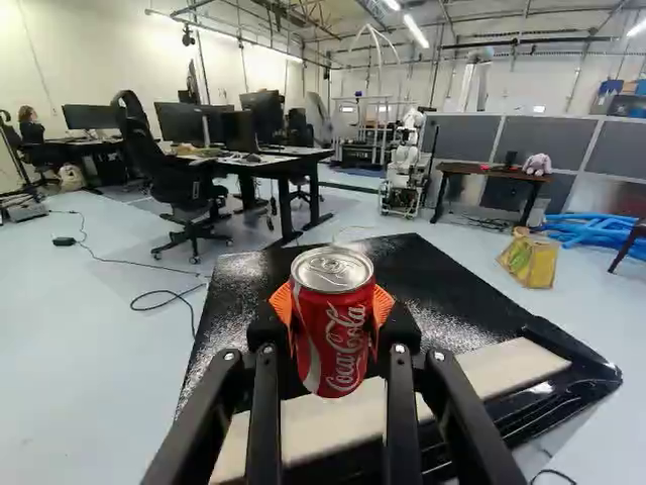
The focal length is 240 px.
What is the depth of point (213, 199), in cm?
203.2
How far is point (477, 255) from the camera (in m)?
2.258
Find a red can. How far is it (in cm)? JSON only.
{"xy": [338, 329], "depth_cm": 15.4}
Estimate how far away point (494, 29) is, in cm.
536.3
